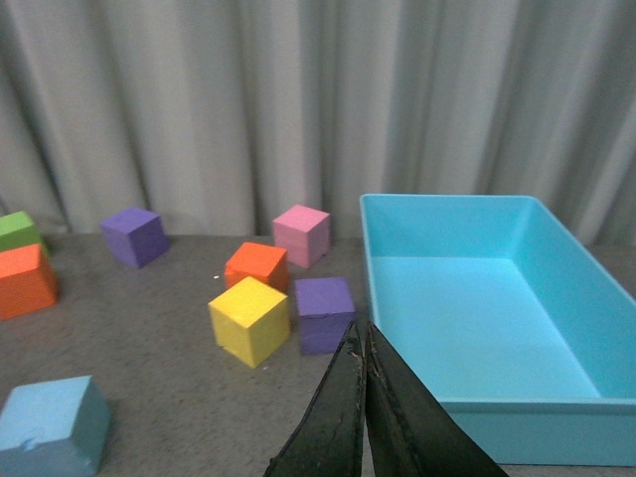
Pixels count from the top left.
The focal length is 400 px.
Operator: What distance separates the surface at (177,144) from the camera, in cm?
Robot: 57.3
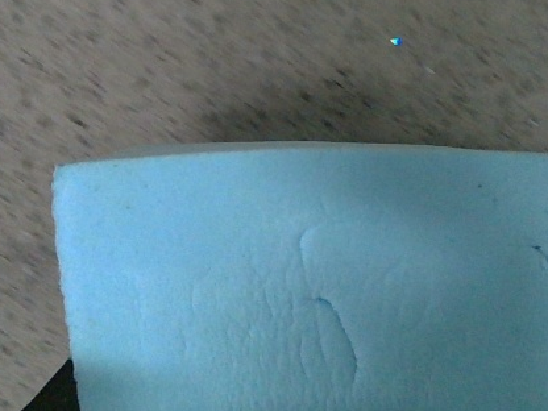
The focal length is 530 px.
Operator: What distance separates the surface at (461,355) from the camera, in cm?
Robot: 6.4
